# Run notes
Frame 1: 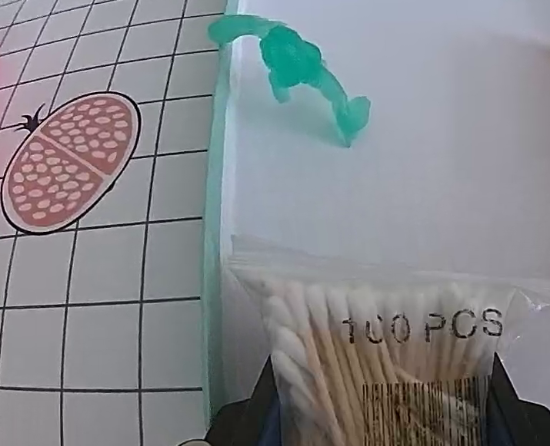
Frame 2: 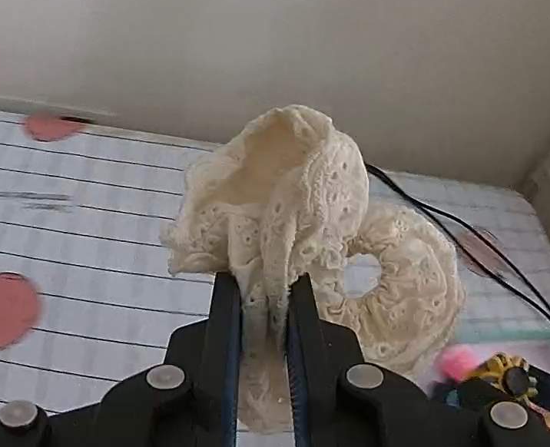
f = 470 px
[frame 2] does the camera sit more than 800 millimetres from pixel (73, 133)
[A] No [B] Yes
A
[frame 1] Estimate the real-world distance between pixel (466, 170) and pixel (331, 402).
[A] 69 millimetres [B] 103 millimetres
B
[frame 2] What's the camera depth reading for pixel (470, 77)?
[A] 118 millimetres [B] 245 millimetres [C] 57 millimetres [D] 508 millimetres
D
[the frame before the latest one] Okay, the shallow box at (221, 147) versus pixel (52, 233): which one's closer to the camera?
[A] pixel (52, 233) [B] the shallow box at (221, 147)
B
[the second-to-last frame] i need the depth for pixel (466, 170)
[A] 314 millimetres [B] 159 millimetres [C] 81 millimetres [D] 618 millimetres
B
